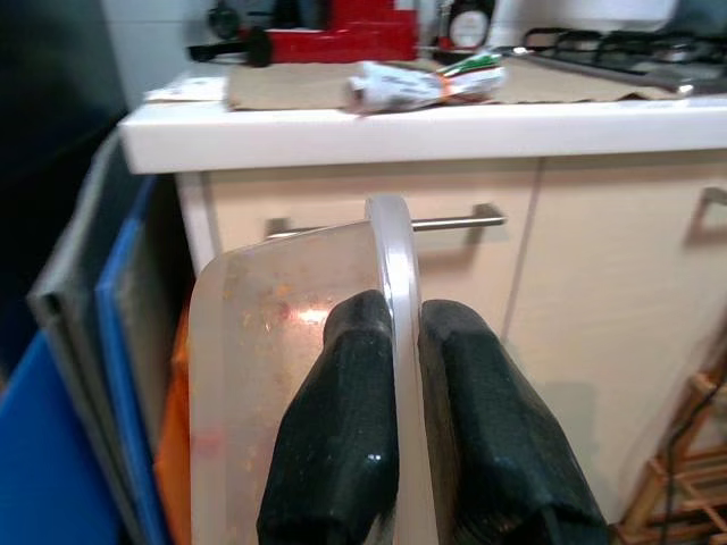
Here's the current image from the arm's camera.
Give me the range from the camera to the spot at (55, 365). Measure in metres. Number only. 0.352
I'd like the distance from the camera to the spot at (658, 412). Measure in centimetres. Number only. 65.8
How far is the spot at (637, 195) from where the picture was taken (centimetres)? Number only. 45.1
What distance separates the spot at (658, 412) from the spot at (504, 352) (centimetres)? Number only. 72.9
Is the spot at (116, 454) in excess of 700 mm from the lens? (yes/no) no
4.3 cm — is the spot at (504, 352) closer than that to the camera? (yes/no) no
